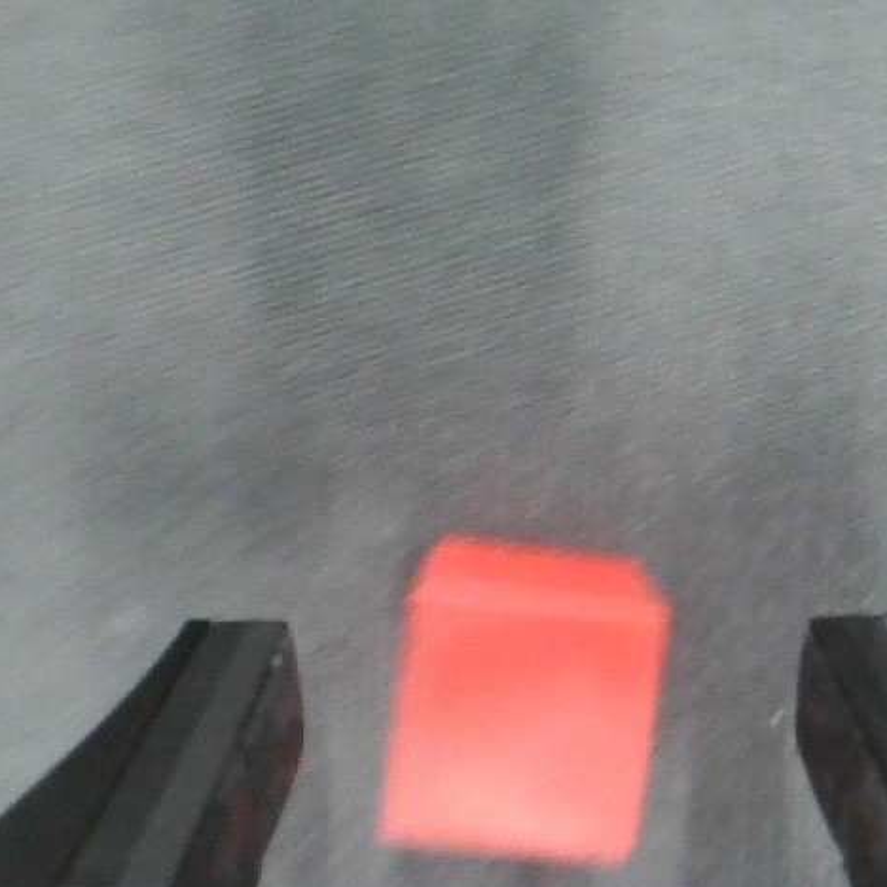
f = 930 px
From this photo, how wide is the magnetic block (millimetres)? No need to be exact.
About 36 millimeters across.

Range to the magnetic block (millimetres)? No need to be exact.
Estimated at 131 millimeters.

